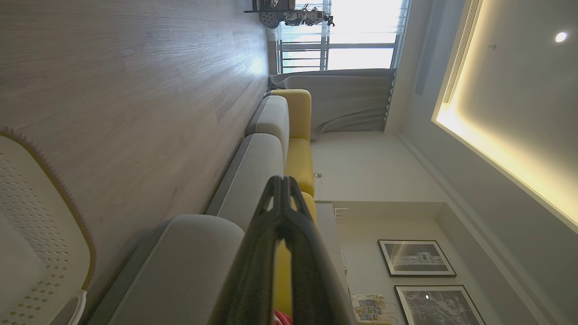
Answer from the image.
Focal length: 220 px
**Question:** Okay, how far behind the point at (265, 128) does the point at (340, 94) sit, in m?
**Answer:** 1.76

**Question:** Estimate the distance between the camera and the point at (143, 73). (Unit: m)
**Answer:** 0.69

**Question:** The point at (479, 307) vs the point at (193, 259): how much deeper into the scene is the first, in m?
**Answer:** 1.13

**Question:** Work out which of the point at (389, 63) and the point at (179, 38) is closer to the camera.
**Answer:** point at (179, 38)

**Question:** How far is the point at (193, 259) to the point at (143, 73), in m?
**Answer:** 0.58

